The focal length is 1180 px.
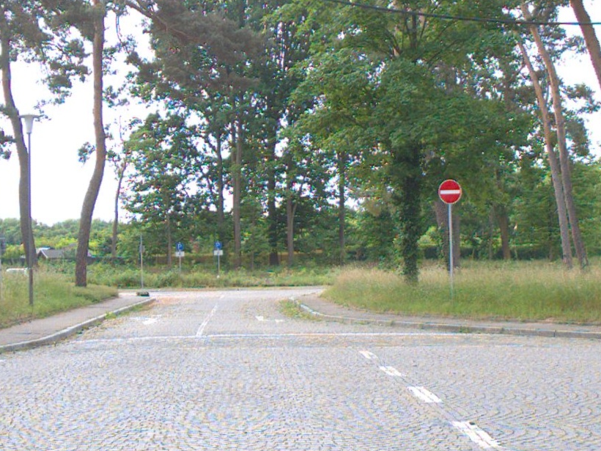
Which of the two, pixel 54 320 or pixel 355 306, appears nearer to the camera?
pixel 54 320

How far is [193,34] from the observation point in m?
46.8

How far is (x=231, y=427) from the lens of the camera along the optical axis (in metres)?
10.7

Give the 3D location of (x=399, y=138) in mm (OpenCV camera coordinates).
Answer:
(2642, -2217, 31948)

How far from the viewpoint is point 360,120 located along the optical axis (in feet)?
120

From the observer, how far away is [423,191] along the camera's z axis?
1428 inches

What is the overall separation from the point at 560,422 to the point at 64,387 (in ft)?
21.2

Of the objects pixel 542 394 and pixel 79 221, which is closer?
pixel 542 394

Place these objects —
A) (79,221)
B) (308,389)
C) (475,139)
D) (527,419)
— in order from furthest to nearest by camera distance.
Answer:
(79,221)
(475,139)
(308,389)
(527,419)

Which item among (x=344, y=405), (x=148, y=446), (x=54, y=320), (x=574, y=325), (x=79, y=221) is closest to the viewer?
(x=148, y=446)

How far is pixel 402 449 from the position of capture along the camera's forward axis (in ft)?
31.2

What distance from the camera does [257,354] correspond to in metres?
19.4

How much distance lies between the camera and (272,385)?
14.2 m

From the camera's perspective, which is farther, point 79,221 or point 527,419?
point 79,221

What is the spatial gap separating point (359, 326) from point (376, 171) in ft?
33.3

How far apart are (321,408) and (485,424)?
1872 mm

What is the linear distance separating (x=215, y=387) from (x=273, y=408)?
226 cm

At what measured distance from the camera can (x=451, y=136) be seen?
116ft

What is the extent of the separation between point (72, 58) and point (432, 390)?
47.3 m

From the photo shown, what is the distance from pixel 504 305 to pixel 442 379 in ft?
46.4

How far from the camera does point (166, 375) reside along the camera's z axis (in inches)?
620

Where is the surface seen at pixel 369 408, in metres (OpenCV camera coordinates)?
(0.71, 1.79, 12.09)

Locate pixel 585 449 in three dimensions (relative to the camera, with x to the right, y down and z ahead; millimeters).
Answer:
(2265, 1696, 9446)
